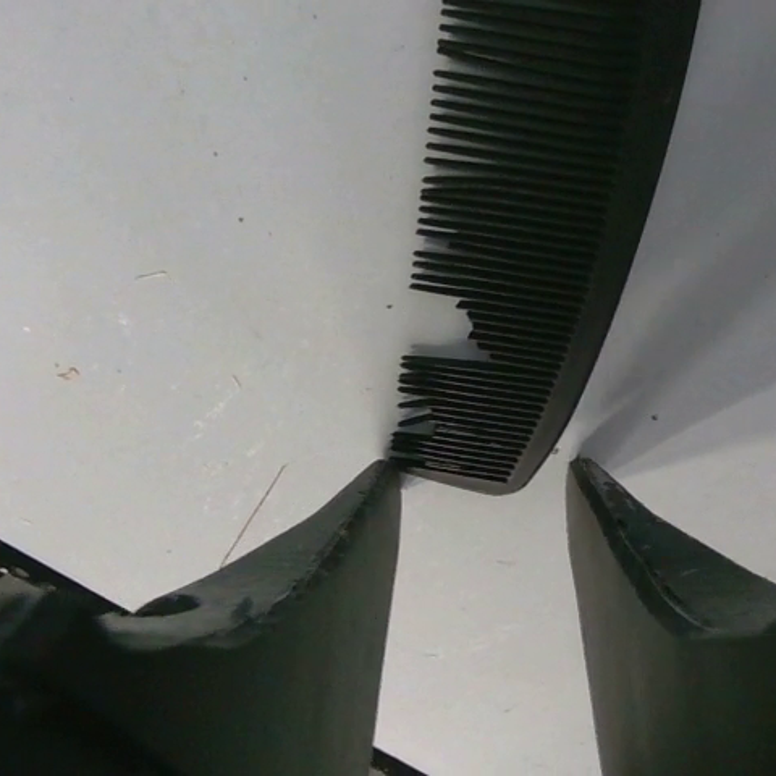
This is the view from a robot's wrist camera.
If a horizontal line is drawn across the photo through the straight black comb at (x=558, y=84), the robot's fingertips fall below it.
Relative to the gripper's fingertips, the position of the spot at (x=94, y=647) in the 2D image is lower.
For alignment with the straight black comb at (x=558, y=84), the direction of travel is right.
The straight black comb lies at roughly 0.100m from the camera.
